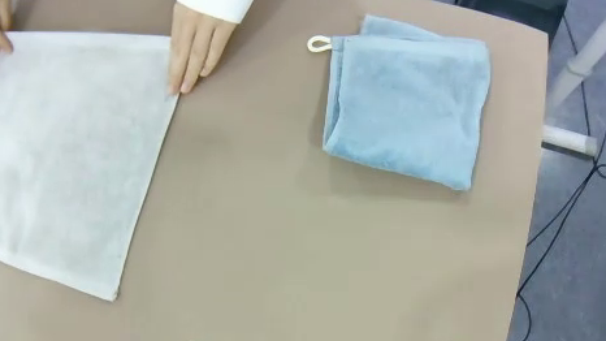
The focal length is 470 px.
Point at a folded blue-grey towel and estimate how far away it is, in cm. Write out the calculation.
Pixel: (407, 100)
Opposite edges: (328, 85), (481, 116)
Span in the image = √((481 - 328)² + (116 - 85)²) = 156 px
Actual span ≈ 17.6 cm
Depth = focal length · actual span / span in the image = 470 · 17.6 / 156 = 53.0 cm
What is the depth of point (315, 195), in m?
0.518
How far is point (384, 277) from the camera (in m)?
0.498
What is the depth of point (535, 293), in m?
1.320
